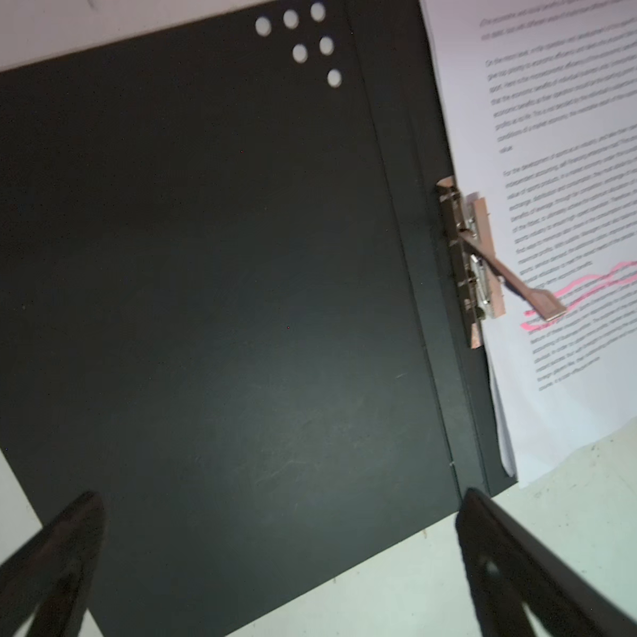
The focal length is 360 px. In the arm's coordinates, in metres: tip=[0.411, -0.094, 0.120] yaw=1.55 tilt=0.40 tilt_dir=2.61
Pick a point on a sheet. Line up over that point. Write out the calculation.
Sheet: at (588, 91)
Going straight down, the gripper lands at: (231, 387)
Offset right in the picture: about 0.223 m
Offset up in the picture: about 0.164 m
Picture right, in the arm's axes = (cos(yaw), sin(yaw)) = (cos(1.55), sin(1.55)) = (0.021, 1.000)
Picture up, in the arm's axes = (-sin(yaw), cos(yaw)) = (-1.000, 0.021)
Move = offset right * picture right + offset up * picture up = 0.223 * (0.021, 1.000) + 0.164 * (-1.000, 0.021) = (-0.159, 0.226) m
Goal = tip + move = (0.411, -0.094) + (-0.159, 0.226) = (0.252, 0.132) m
Length of the move = sqrt((-0.159)^2 + 0.226^2) = 0.276 m
Lined up to begin with (within 0.02 m)? 0.276 >= 0.02, so no
